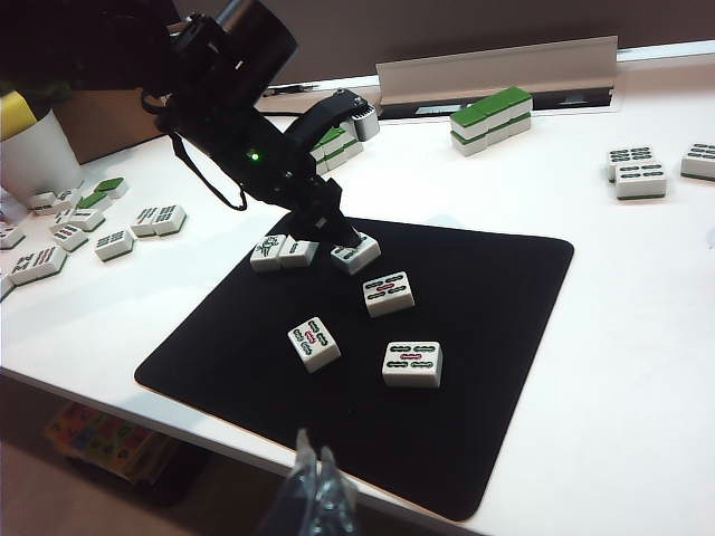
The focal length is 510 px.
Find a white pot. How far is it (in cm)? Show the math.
Position in the image: (38, 162)
Endpoints: (20, 132), (47, 191)
Apparent span = √((47 - 20)² + (191 - 132)²) = 65 px
True span ≈ 10.9 cm
Distance from the camera = focal length · true span / apparent span = 510 · 10.9 / 65 = 85.5 cm
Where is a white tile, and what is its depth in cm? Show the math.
Position in the image: (314, 343)
Endpoints: (298, 353), (330, 334)
Apparent span = √((330 - 298)² + (353 - 334)²) = 37 px
True span ≈ 3.2 cm
Distance from the camera = focal length · true span / apparent span = 510 · 3.2 / 37 = 44.1 cm
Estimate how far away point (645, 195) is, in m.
0.502
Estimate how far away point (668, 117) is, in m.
0.598
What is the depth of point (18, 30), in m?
0.312
